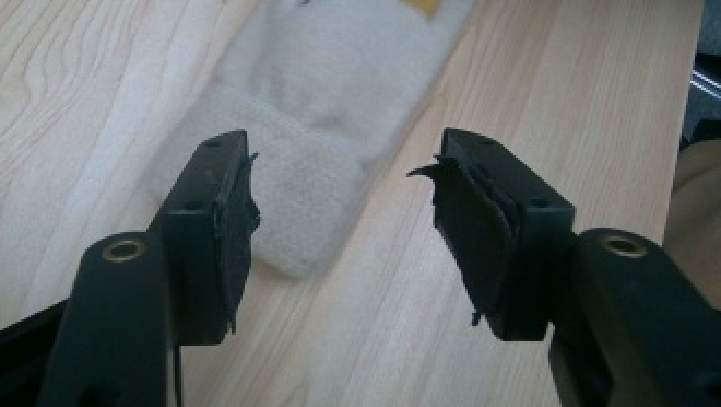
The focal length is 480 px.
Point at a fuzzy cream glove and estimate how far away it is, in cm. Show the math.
Position in the image: (333, 62)
Opposite edges: (245, 26), (408, 128)
Span in the image = √((408 - 245)² + (128 - 26)²) = 192 px
Physical span ≈ 8.6 cm
Distance = focal length × physical span / span in the image = 480 × 8.6 / 192 = 21.5 cm
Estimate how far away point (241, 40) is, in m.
0.208
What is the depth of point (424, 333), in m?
0.187
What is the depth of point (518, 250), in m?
0.079
